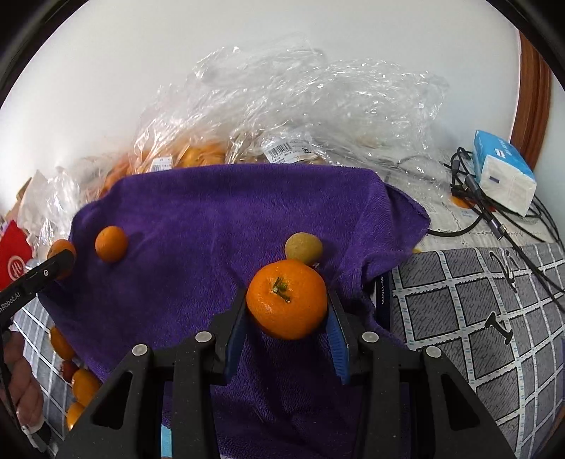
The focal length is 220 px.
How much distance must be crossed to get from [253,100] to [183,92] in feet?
0.34

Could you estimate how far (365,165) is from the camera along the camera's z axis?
0.21 metres

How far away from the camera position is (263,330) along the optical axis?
0.323 ft

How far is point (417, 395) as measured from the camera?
0.168ft

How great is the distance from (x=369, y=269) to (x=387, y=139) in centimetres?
19.7

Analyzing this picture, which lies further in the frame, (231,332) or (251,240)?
(251,240)

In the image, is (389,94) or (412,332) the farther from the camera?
(389,94)

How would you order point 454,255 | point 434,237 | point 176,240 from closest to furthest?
1. point 454,255
2. point 434,237
3. point 176,240

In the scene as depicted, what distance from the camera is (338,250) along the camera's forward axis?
0.15 m

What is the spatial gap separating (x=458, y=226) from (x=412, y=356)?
0.529ft

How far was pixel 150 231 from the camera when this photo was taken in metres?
0.20

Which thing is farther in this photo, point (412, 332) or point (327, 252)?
point (327, 252)

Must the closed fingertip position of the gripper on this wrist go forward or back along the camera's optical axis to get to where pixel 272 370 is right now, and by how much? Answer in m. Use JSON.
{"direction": "back", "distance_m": 0.024}

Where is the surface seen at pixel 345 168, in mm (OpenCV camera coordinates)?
(50, -61, 172)

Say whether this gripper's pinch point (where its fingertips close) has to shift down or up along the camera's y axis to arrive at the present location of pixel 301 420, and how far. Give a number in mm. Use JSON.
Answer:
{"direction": "down", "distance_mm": 56}

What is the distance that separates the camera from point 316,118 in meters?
0.22

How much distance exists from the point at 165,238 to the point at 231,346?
155mm

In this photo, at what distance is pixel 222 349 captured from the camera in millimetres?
70

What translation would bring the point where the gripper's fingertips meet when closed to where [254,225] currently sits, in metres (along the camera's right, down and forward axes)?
(-0.028, -0.050, 0.054)

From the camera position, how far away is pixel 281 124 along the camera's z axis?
218 mm

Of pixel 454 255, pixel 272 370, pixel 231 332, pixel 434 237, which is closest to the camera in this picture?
pixel 231 332

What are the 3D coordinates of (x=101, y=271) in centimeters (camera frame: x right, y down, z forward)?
(-19.4, 3.2, 16.5)

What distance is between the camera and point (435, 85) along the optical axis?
0.16 m

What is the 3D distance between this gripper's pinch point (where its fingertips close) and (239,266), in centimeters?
4.8

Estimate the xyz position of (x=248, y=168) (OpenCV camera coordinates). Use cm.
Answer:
(-3.5, -6.7, 19.4)

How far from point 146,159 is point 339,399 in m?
0.36

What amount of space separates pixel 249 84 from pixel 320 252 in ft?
0.81
